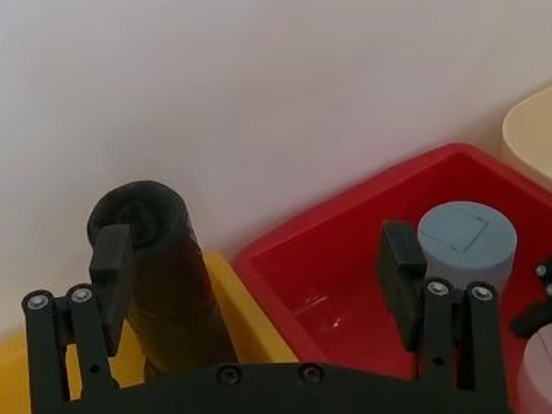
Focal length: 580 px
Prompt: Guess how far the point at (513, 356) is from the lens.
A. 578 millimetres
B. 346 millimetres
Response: B

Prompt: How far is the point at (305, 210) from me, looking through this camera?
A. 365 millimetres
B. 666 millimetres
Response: A

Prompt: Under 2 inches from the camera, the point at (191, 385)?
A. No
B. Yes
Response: A

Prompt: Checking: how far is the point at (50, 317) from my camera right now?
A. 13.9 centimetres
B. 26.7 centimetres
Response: A

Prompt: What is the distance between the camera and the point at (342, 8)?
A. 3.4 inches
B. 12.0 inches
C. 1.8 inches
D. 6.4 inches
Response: B

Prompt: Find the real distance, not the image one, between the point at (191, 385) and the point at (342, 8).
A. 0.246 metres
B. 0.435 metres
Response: A

